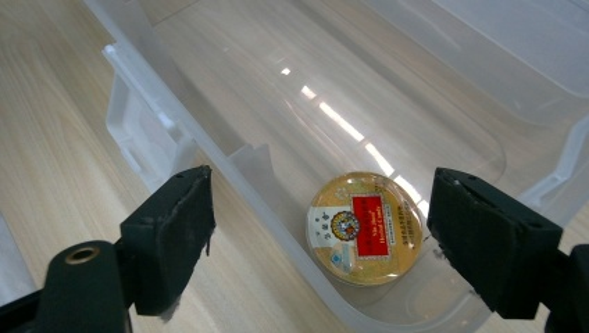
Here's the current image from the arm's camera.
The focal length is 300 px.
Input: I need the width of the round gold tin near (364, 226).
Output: 0.067 meters.
